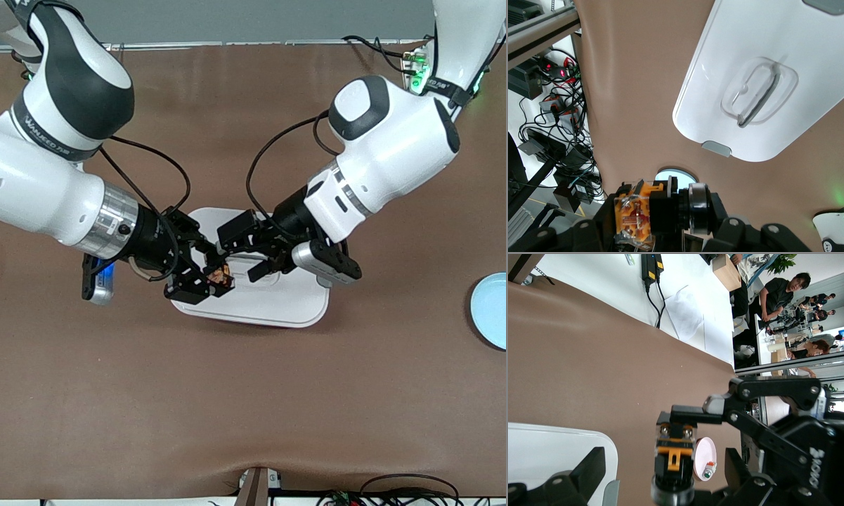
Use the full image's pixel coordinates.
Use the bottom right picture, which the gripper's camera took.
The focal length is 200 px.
Input: Looking at the wrist camera feed, what's the up/down separation between the switch @ (x=673, y=456) and the gripper's pointing line?
Output: 0.01m up
